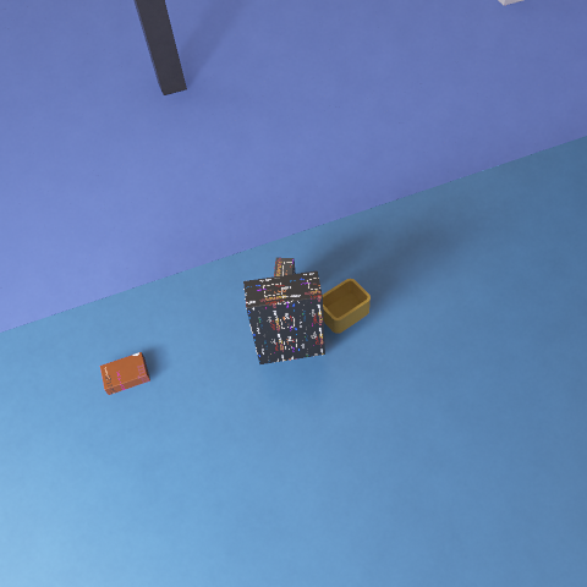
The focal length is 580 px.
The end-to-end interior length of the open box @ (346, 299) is 6.4 centimeters.
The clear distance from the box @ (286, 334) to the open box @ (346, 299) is 1.4 centimeters.
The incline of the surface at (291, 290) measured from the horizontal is 0 deg.
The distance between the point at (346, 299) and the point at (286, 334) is 15.8 centimeters.
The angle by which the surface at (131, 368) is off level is 0 deg.
